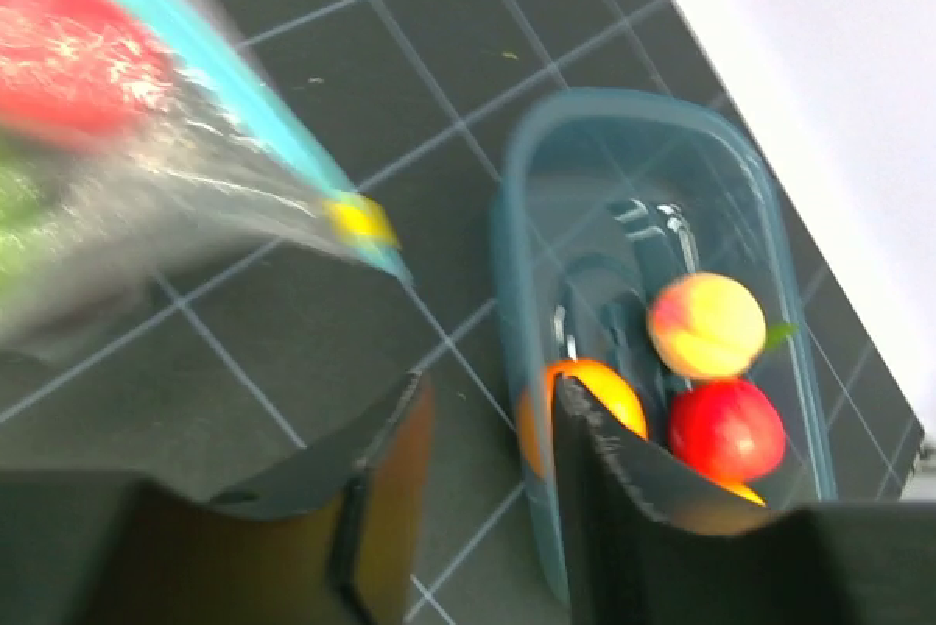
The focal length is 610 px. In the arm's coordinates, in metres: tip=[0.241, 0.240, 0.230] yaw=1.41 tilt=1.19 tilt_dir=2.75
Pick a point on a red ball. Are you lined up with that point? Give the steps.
Red ball: at (726, 427)
Going straight down, the gripper lands at: (290, 426)
Offset right in the image ≈ 0.278 m
Offset up in the image ≈ 0.008 m
Image right, in the arm's axes = (cos(yaw), sin(yaw)) = (cos(1.41), sin(1.41)) = (0.160, 0.987)
Image up, in the arm's axes = (-sin(yaw), cos(yaw)) = (-0.987, 0.160)
Move = offset right · image right + offset up · image up = 0.278 · (0.160, 0.987) + 0.008 · (-0.987, 0.160) = (0.037, 0.276) m
Target = tip + move = (0.241, 0.240) + (0.037, 0.276) = (0.278, 0.516) m
Distance to move = √(0.037² + 0.276²) = 0.278 m
Lined up (within 0.02 m)? 0.278 ≥ 0.02, so no
